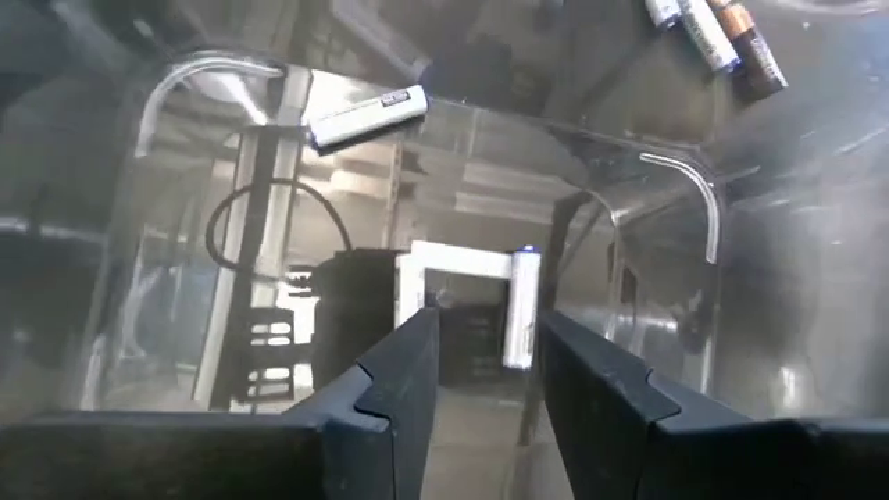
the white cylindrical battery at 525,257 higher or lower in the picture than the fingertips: higher
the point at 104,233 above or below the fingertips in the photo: above
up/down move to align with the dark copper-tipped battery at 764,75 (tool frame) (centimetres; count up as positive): 6.3
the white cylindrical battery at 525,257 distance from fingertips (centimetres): 8.3
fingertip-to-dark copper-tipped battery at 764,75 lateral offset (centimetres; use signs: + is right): 14.8
